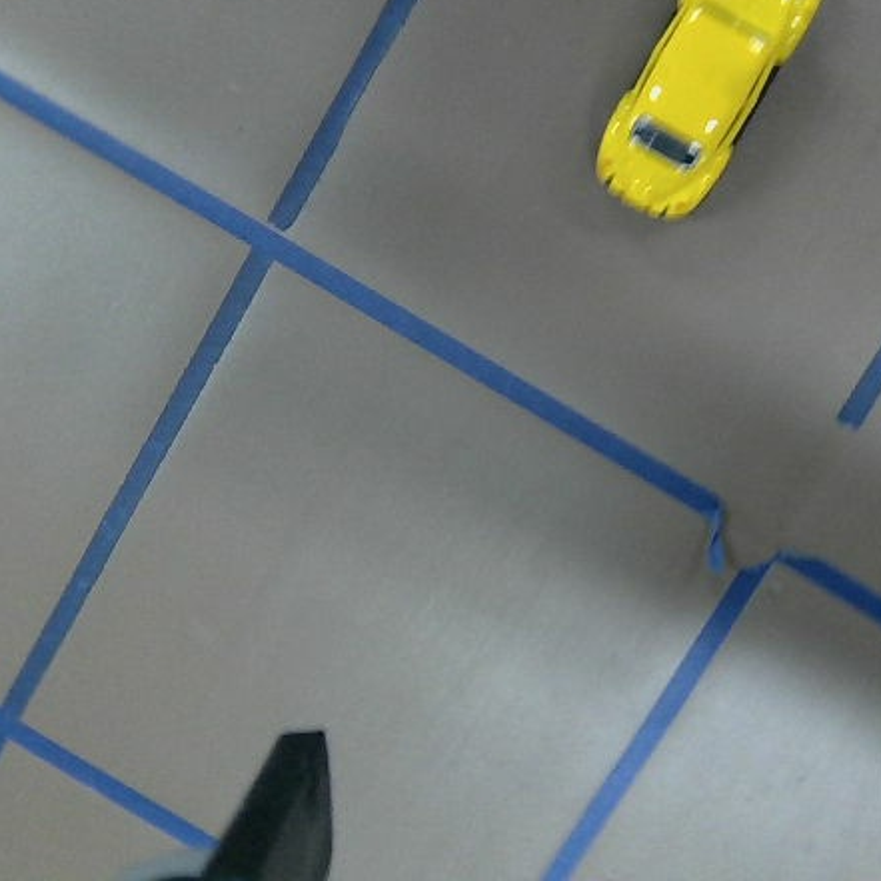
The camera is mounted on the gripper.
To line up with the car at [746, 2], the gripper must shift right.
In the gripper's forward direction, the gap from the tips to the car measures 20.4 cm.
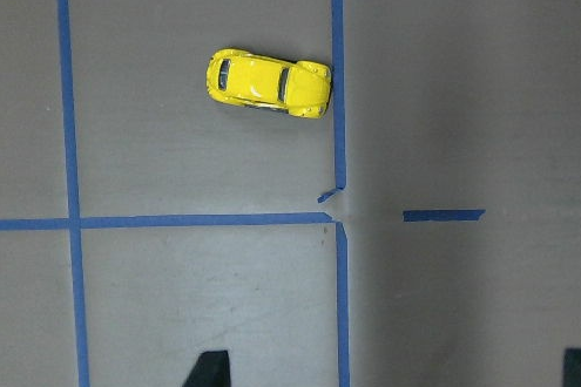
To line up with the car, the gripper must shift left.
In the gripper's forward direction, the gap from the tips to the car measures 30.3 cm.
